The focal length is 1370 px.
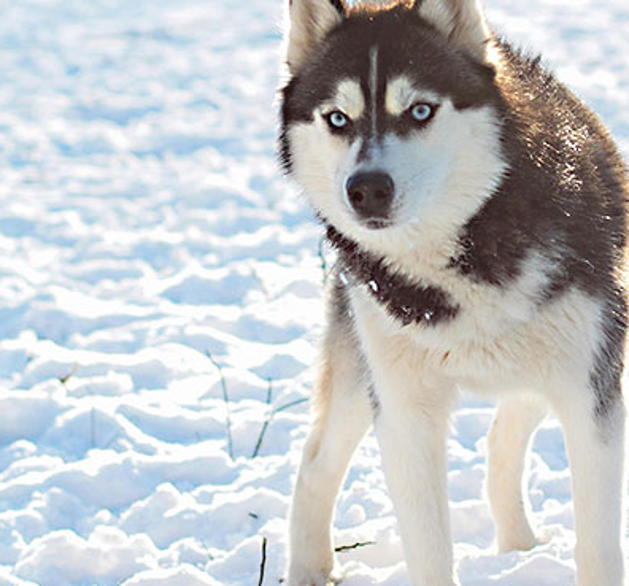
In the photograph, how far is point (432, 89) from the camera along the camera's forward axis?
2.73 meters

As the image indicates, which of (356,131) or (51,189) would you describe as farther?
(51,189)

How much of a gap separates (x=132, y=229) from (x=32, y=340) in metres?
1.06

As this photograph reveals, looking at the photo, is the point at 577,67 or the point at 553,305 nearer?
the point at 553,305

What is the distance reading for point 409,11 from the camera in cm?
284

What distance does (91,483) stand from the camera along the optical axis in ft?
12.5

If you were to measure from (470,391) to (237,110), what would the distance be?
4.47m

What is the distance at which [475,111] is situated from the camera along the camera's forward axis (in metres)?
2.74

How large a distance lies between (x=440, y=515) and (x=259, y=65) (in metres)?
5.33

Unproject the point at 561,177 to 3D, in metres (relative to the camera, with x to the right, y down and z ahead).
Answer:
(0.51, -0.24, 2.81)

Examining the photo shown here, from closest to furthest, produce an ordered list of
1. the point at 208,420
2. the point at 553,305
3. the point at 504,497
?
1. the point at 553,305
2. the point at 504,497
3. the point at 208,420

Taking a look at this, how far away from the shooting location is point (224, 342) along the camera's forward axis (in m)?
4.59

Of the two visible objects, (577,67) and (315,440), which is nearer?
(315,440)

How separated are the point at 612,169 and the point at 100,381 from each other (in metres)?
1.94

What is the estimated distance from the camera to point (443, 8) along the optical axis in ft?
9.24

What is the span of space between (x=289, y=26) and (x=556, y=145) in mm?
646

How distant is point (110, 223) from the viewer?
573 centimetres

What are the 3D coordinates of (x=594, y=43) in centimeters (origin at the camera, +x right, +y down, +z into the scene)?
(160, -142, 770)

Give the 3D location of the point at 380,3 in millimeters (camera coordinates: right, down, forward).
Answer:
(154, -681, 3204)

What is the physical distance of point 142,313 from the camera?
4862 mm

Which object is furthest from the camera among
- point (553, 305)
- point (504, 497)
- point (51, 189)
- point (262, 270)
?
point (51, 189)

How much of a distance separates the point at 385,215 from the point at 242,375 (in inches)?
70.4

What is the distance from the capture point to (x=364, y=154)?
2.66m
